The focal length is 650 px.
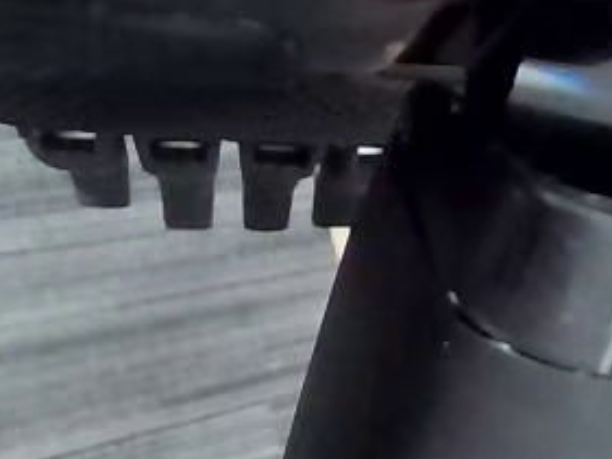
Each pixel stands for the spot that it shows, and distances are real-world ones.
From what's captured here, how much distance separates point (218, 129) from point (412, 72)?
0.033 meters

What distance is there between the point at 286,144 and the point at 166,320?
538 millimetres

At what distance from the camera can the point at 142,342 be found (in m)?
0.594

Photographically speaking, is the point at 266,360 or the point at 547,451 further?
the point at 266,360

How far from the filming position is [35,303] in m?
0.569

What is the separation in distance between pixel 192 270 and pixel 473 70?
1.957 feet

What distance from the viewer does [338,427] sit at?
0.048 meters

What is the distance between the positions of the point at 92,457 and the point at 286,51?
569 millimetres

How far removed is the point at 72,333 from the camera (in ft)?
1.880

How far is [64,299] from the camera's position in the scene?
1.904 feet

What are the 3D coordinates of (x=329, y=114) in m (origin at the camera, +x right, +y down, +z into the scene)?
(0.002, -0.013, 0.075)

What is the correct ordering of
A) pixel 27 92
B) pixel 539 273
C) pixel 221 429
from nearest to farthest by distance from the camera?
pixel 539 273
pixel 27 92
pixel 221 429

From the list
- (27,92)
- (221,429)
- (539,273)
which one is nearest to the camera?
(539,273)

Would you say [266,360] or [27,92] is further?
[266,360]

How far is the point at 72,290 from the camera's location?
1.921 feet

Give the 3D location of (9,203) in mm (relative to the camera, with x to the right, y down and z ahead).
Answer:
(-269, -23, 588)

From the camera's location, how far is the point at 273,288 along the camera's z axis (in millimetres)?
663

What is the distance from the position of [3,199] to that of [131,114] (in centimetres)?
57.0

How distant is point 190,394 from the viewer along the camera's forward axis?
59.5 centimetres

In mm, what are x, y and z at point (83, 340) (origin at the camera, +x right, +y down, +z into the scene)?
(-203, 101, 575)

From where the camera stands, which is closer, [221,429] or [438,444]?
[438,444]

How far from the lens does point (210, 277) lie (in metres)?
0.641
